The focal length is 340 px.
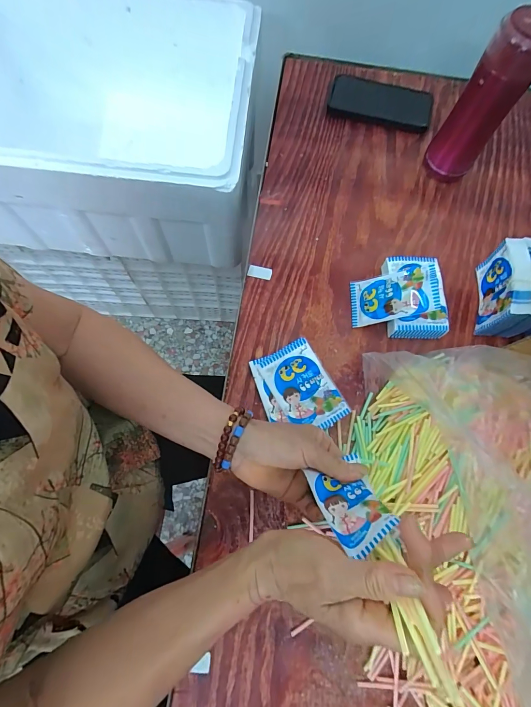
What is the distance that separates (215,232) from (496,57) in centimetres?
42.3

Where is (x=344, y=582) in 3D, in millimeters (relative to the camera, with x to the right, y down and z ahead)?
(52, 150, 222)

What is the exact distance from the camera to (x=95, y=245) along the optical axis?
0.667 meters

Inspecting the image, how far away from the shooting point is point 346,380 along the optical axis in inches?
16.72

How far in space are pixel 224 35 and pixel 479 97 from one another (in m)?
0.522

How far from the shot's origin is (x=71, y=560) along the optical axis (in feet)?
1.002

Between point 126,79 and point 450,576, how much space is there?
3.456 ft

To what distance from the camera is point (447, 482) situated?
363mm

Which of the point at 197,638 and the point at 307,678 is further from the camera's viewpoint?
the point at 307,678

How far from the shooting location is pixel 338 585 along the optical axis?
22.2 centimetres

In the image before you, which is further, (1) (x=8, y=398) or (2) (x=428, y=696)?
(2) (x=428, y=696)

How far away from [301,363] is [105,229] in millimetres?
454

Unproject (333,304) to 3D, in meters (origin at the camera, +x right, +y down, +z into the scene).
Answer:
(0.092, -0.067, 0.459)

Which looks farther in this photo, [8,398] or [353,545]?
[353,545]

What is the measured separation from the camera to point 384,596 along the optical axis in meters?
0.217

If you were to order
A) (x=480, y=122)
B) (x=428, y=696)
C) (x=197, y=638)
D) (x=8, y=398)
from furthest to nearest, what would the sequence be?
(x=480, y=122), (x=428, y=696), (x=197, y=638), (x=8, y=398)

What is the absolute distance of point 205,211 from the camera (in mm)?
543

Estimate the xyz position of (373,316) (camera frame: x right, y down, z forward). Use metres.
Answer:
(0.139, -0.048, 0.435)

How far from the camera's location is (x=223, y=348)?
43.88 inches

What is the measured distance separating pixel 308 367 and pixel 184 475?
12.32 inches

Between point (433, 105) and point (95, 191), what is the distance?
0.571 m

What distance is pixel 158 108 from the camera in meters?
0.812

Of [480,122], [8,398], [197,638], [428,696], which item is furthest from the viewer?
[480,122]
